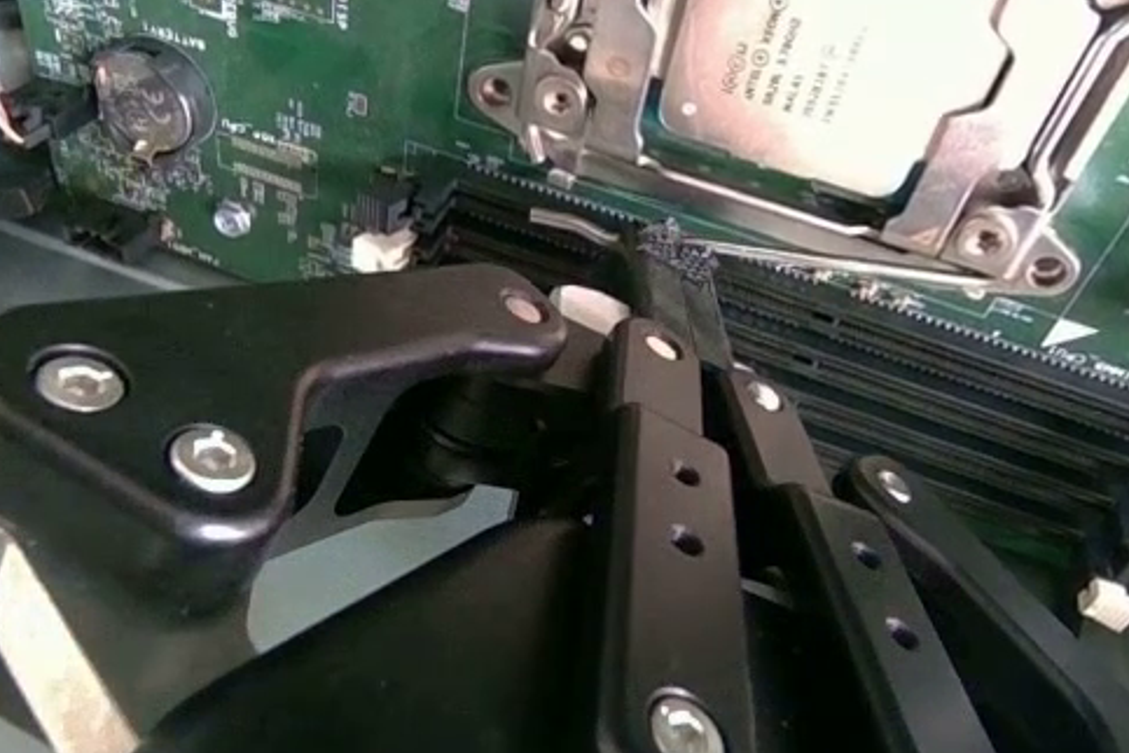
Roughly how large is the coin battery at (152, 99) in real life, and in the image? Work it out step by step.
Physical span ≈ 2.2 cm
Edges: (123, 40), (179, 153)
Span in the image = √((179 − 123)² + (153 − 40)²) = 126 px
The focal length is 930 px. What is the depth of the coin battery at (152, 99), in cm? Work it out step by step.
Depth = focal length × physical span / span in the image = 930 × 2.2 / 126 = 16.2 cm
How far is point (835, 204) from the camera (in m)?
0.146
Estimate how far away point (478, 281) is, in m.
0.115
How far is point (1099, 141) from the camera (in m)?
0.127
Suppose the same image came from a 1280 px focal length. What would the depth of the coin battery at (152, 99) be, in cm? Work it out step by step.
Depth = focal length × physical span / span in the image = 1280 × 2.2 / 126 = 22.3 cm
